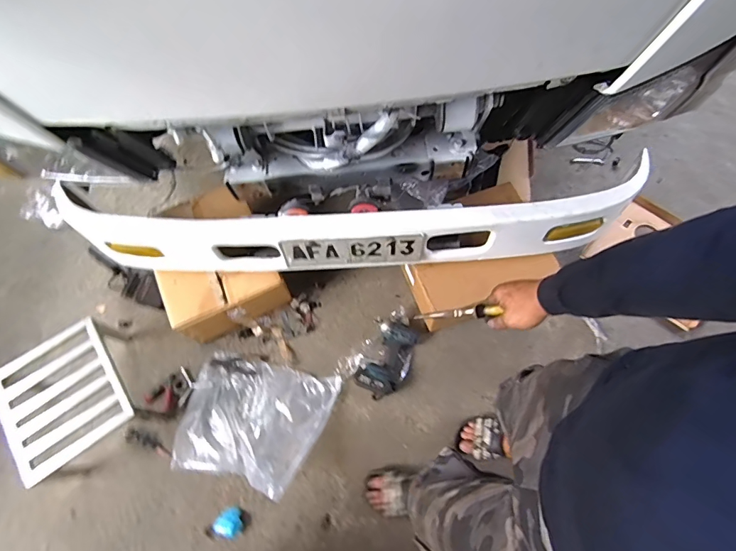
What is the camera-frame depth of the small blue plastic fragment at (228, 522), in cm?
120.3
